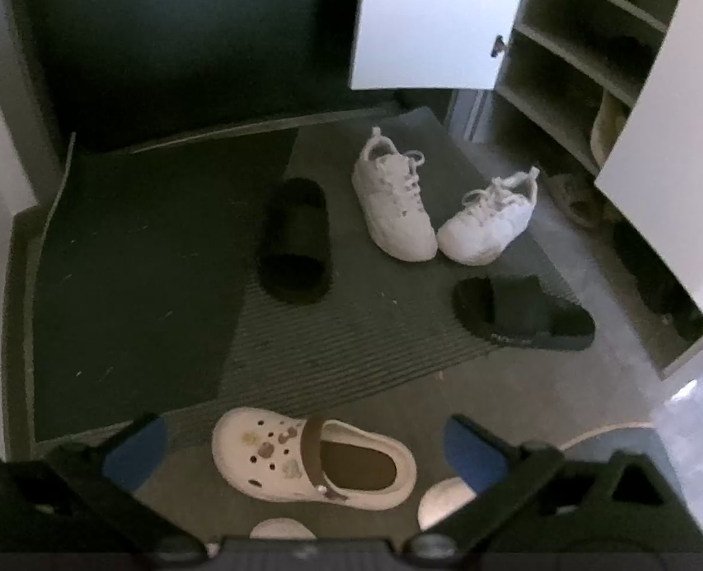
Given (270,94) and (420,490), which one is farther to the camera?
(270,94)

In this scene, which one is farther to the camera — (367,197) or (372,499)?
(367,197)

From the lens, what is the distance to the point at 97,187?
78.1 centimetres

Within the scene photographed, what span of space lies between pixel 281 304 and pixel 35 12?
0.753 m

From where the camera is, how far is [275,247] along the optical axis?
699 mm

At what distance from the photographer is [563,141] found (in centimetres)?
83.9

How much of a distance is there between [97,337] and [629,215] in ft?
3.167

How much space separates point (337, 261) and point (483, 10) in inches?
25.00

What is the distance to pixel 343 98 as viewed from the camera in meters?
1.057

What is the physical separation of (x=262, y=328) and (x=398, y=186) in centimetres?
35.1

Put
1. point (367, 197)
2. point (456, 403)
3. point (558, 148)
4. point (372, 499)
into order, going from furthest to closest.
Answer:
point (558, 148)
point (367, 197)
point (456, 403)
point (372, 499)

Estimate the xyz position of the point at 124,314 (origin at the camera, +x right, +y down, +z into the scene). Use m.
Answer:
(-0.358, 0.043, 0.622)

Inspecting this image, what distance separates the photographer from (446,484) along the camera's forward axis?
517 mm

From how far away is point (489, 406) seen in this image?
0.622m

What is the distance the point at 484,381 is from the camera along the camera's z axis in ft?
2.128

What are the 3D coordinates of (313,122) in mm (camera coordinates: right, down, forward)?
(-87, -407, 1027)

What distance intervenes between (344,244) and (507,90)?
1.906 ft

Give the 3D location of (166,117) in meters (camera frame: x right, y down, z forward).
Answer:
(-0.410, -0.393, 0.878)

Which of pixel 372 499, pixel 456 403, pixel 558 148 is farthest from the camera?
pixel 558 148

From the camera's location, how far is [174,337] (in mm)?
615

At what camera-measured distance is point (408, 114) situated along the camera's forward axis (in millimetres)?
1086

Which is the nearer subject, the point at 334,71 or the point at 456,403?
the point at 456,403

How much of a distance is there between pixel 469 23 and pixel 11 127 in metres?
0.907
